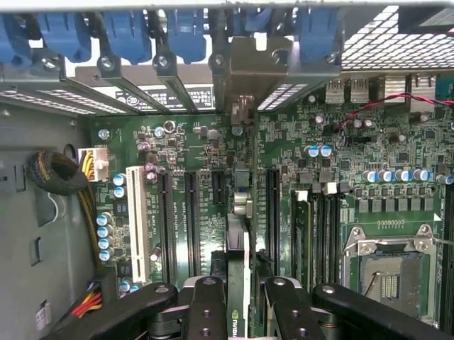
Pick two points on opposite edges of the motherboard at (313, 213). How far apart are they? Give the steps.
Real span ≈ 27.0 cm
Edges: (98, 223), (444, 207)
Span in the image = √((444 - 98)² + (223 - 207)²) = 346 px
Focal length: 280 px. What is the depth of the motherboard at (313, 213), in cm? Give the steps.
Distance from the camera = focal length × real span / span in the image = 280 × 27.0 / 346 = 21.8 cm
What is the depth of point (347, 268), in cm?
22.1
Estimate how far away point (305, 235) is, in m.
0.216
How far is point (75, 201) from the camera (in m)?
0.198
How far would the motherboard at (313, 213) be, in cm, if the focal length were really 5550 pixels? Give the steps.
Distance from the camera = focal length × real span / span in the image = 5550 × 27.0 / 346 = 433.1 cm
